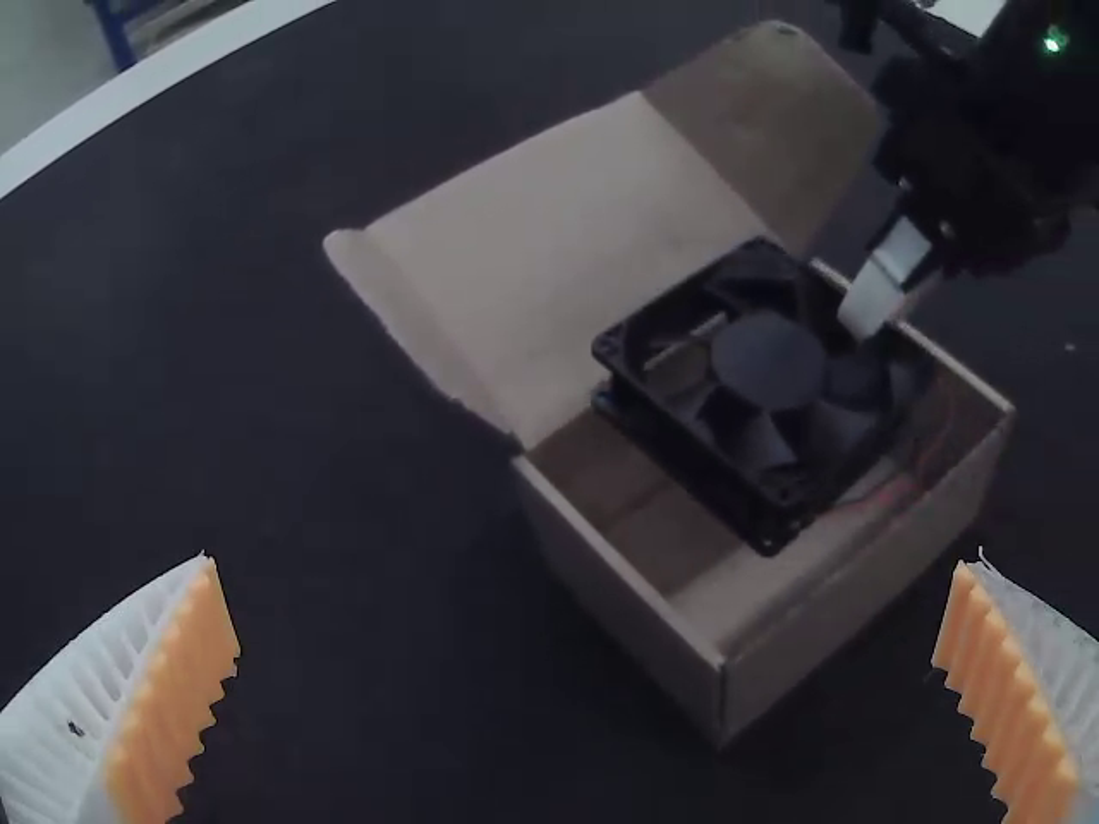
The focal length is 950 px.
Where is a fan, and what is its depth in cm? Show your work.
Pixel: (742, 381)
Edges: (664, 295), (864, 471)
Apparent size = √((864 - 664)² + (471 - 295)²) = 266 px
Real size ≈ 10.4 cm
Depth = focal length · real size / apparent size = 950 · 10.4 / 266 = 37.1 cm
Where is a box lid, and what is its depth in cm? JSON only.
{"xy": [493, 275], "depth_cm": 40.2}
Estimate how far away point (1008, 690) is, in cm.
10.7
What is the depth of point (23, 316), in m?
0.643
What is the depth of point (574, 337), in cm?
40.0
